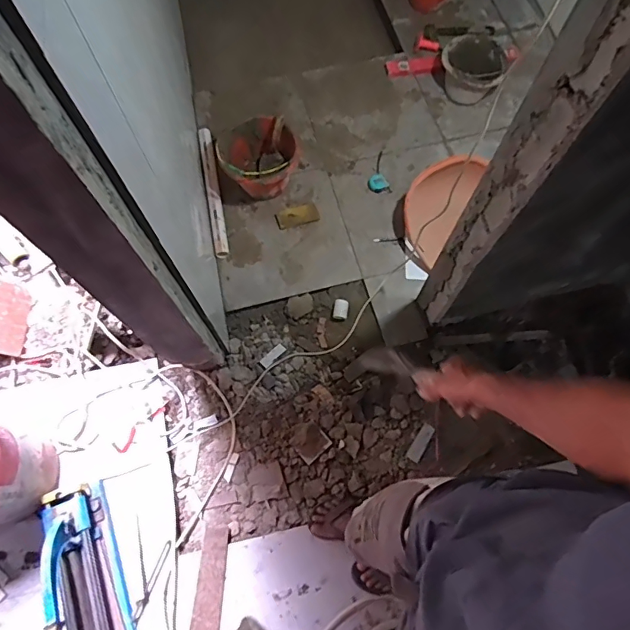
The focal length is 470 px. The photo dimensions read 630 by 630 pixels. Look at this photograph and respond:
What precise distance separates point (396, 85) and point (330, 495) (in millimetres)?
1747

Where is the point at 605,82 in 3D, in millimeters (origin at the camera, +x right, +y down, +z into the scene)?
(410, -328, 656)

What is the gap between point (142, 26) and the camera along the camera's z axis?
2.097 metres

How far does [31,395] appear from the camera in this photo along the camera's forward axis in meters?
1.522

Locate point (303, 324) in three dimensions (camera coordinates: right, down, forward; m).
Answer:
(-0.041, 0.035, 1.652)

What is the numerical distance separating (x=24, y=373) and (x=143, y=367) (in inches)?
16.86

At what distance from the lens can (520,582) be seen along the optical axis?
0.314 meters

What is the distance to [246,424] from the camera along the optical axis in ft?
4.911

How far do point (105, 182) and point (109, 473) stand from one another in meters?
1.043

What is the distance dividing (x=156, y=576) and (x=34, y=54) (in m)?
1.308

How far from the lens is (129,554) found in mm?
1330

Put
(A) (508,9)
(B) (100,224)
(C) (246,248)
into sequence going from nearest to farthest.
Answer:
1. (B) (100,224)
2. (C) (246,248)
3. (A) (508,9)

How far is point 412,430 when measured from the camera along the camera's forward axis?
1.496 meters

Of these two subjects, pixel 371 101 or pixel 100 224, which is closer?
pixel 100 224

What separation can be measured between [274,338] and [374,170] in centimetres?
81.5

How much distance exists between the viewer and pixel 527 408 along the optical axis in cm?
52.0

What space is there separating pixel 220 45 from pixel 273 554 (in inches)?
89.29

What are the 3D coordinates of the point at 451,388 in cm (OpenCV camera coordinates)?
(19.5, 10.5, 66.4)

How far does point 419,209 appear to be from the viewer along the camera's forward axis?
164.4cm

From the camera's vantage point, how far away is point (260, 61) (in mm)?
2318

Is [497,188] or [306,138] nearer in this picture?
[497,188]

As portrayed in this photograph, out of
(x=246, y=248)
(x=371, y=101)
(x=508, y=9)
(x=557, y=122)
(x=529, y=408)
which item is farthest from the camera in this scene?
(x=508, y=9)

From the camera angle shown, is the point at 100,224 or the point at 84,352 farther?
the point at 84,352
